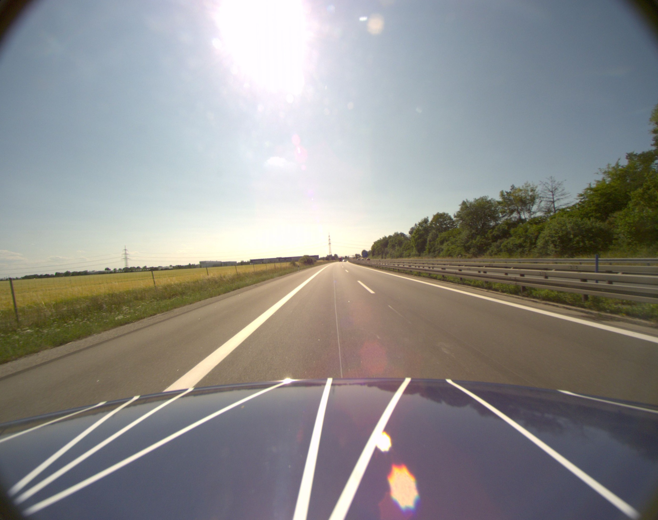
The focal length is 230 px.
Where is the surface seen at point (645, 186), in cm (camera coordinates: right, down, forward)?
(2689, -647, 1968)

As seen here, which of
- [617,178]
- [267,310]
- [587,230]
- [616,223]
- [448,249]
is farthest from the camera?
[448,249]

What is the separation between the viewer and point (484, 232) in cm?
4034

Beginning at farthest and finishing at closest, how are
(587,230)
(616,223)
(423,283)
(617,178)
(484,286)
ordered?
(617,178) → (587,230) → (616,223) → (423,283) → (484,286)

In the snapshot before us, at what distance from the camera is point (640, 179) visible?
21.2 meters

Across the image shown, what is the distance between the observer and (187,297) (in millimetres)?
10709

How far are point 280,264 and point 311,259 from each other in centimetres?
3851

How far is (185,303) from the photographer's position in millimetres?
10454

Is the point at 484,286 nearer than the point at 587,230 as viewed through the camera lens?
Yes

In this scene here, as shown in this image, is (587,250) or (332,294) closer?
(332,294)

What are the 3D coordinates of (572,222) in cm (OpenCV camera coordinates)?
(2504, -415, 2386)

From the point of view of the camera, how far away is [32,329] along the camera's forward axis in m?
6.48

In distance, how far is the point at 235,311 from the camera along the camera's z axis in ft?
26.0

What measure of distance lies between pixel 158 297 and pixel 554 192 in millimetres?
45760

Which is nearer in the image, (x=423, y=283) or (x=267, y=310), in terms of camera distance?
(x=267, y=310)

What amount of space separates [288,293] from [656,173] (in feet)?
110

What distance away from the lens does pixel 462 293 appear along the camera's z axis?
1047 cm

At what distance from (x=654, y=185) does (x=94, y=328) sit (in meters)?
37.6

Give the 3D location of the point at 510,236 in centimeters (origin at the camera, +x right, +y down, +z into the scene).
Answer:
(2750, -393, 3521)

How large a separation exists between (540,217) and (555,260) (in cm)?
1412

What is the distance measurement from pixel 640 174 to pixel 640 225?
21.5 feet

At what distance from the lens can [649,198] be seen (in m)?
21.3

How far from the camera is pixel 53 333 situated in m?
5.63
